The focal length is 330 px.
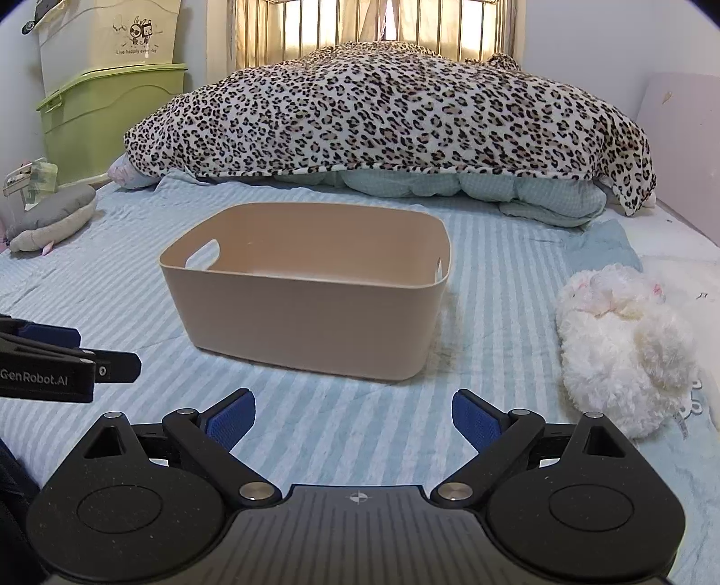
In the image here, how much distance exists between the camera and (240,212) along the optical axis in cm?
44.5

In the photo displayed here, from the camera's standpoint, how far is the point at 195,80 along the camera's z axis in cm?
123.2

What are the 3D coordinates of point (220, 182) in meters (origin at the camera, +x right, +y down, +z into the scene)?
(-0.419, -0.401, 0.893)

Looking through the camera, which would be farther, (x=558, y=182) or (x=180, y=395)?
(x=558, y=182)

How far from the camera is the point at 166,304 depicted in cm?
42.4

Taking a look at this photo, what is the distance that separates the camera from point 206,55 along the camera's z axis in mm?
1151

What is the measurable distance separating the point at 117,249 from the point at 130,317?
0.264 m

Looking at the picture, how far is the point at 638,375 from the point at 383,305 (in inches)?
10.06

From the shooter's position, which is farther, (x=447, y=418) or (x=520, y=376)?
(x=520, y=376)

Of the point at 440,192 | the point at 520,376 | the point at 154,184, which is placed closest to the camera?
the point at 520,376

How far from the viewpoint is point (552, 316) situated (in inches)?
16.94

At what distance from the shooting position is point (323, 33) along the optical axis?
1.512 metres

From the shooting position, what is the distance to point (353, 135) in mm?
711

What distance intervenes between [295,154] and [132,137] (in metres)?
0.617

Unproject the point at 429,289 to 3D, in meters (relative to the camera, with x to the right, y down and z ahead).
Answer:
(0.055, -0.021, 0.261)

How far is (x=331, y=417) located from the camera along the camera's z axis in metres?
0.299

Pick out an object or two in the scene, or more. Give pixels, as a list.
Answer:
- pale storage box (112, 41)

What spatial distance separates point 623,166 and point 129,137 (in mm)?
1458
